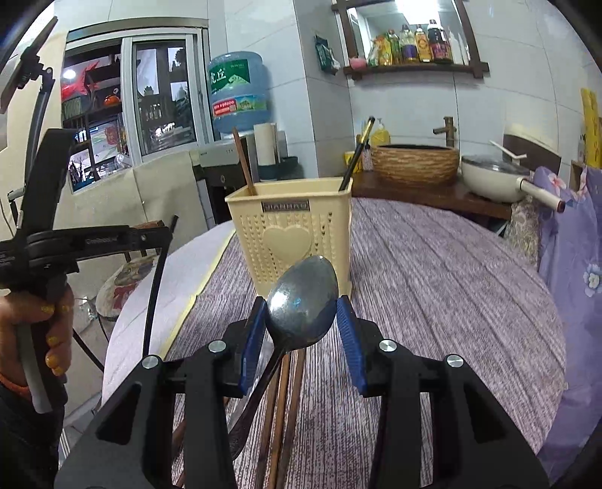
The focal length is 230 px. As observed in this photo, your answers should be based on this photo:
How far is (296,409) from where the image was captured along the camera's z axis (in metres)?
0.17

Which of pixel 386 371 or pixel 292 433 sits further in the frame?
pixel 292 433

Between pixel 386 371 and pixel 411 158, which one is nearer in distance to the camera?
pixel 386 371

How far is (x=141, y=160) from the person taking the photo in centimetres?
79.9

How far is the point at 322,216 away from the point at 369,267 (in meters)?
0.17

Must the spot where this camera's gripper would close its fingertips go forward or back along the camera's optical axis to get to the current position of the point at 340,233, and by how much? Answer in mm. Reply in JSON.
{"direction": "forward", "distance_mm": 110}

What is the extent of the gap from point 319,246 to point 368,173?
2.928 feet

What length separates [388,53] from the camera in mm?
771

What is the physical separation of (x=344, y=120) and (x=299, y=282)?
3.875 feet

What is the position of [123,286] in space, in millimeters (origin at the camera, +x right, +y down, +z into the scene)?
(-577, 139, 580)

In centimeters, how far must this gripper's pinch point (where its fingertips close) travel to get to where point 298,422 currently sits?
12.6

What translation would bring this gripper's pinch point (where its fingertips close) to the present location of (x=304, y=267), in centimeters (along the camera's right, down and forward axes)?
(0.1, -2.3, 0.2)

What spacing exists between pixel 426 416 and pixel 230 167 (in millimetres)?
967

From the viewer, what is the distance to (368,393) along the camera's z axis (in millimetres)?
63

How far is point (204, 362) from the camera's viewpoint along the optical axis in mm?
66

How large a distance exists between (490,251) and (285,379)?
1.398ft

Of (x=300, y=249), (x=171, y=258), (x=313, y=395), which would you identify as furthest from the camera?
(x=171, y=258)

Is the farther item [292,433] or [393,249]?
[393,249]

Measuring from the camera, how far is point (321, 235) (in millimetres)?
245

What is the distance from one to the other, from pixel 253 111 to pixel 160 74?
59.3 cm

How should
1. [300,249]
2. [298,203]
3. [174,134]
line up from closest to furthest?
1. [298,203]
2. [300,249]
3. [174,134]

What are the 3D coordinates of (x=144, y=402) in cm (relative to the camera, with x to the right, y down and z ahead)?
(-4.7, 4.7, 4.4)

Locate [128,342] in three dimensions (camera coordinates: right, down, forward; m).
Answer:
(-0.257, 0.147, 0.250)

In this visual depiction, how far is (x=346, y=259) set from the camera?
0.849 feet

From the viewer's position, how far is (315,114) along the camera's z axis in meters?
0.90

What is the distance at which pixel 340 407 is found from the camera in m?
0.17

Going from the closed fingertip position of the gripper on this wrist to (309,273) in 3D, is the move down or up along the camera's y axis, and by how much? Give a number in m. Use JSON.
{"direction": "up", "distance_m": 0.020}
